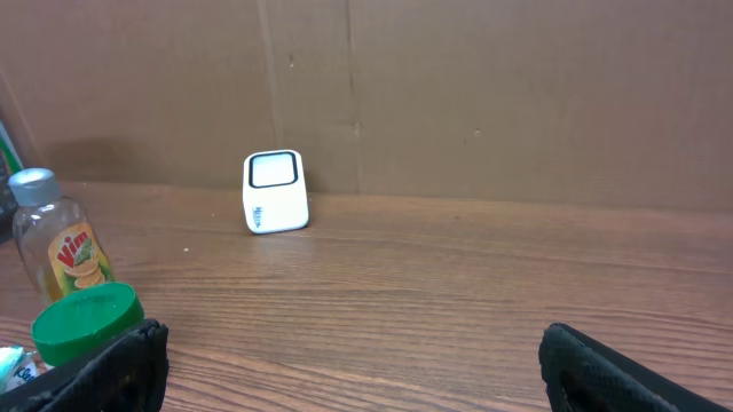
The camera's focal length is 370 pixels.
Between the spot at (x=507, y=271) and the spot at (x=198, y=89), which is nearer the lens?
the spot at (x=507, y=271)
Looking at this photo, would you say the spot at (x=379, y=325) is nearer to the camera than the spot at (x=375, y=270)? True or false?
true
depth from camera for the spot at (x=307, y=378)
A rough figure will do.
~308 millimetres
What's the z-distance of the spot at (x=383, y=279) from the camera? A rough figure will do.
~427 millimetres
What is the distance between the camera and the spot at (x=37, y=268)? A rough figure will do.
~333 millimetres
